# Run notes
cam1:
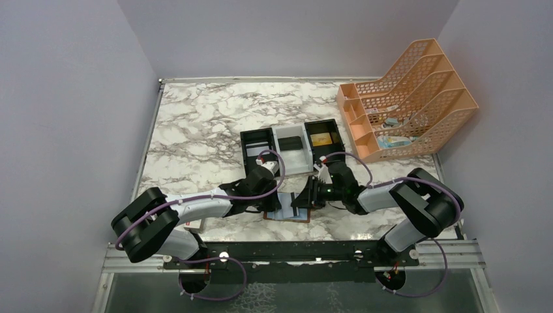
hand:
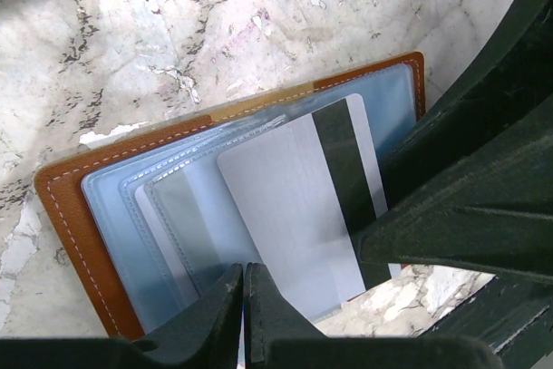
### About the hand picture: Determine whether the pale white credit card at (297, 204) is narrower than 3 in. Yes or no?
yes

